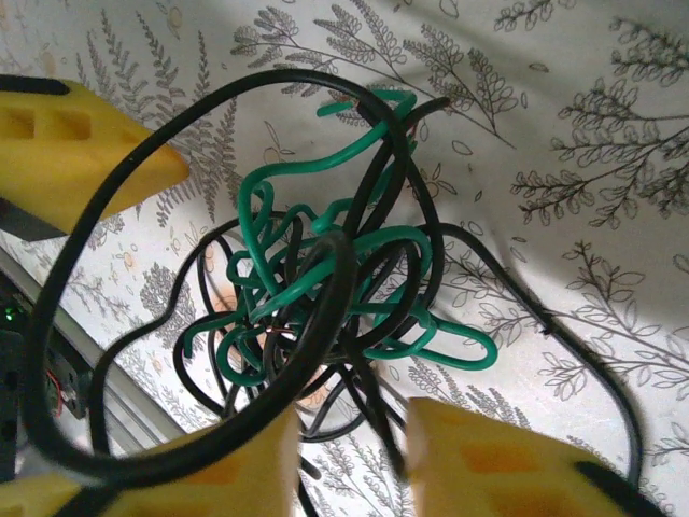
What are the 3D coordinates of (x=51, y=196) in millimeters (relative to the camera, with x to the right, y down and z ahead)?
(-92, -19, 130)

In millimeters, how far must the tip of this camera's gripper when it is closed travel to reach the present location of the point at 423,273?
41

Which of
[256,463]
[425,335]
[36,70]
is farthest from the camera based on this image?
[36,70]

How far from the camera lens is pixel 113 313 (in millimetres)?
288

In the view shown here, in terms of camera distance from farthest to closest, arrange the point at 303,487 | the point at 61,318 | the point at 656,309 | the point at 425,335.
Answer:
the point at 61,318
the point at 303,487
the point at 425,335
the point at 656,309

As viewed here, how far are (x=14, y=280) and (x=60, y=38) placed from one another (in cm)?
26.2

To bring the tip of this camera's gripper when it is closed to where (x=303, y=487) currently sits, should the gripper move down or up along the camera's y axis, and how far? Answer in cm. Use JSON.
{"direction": "down", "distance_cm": 8.0}

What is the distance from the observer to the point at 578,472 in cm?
6.0

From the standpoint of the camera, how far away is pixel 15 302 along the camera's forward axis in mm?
381

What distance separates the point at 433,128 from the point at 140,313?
0.224 metres

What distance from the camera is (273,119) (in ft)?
0.512

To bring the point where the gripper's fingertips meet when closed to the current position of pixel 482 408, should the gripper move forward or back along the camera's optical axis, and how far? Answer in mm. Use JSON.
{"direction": "forward", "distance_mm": 47}

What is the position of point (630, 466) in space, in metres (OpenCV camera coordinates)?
(0.080, 0.059, 0.117)

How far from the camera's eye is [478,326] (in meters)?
0.133

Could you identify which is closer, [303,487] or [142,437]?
[303,487]

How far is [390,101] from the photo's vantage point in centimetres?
12.5

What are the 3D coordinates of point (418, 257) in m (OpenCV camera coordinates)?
(0.018, 0.000, 0.108)

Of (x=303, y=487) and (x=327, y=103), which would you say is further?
(x=303, y=487)

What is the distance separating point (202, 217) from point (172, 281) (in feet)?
0.175

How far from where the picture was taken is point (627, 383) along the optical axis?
11.2 cm

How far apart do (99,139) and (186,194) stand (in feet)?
0.267

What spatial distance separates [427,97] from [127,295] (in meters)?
0.232

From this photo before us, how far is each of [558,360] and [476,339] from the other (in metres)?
0.024

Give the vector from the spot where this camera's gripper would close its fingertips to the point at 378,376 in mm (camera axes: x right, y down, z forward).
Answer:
(11, 10, 70)

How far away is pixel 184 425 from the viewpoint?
0.899ft

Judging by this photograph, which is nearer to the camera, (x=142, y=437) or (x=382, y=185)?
(x=382, y=185)

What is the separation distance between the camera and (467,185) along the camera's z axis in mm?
122
